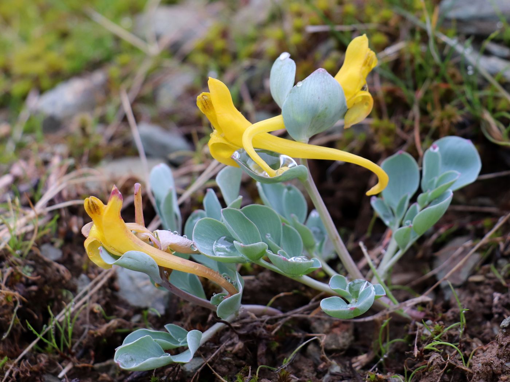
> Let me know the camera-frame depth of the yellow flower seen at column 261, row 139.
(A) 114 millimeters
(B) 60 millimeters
A
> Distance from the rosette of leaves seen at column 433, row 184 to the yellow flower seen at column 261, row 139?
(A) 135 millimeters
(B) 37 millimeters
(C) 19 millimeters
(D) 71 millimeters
B
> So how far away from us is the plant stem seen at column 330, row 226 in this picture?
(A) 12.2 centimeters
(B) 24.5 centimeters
A
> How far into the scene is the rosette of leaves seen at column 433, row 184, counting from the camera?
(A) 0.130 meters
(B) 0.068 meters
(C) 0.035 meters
A
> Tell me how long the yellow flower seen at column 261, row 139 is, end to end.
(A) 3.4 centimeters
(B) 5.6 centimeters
A
